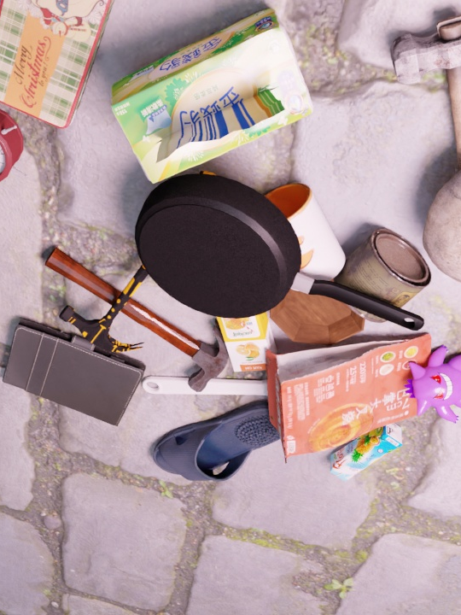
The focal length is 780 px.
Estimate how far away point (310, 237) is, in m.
0.906
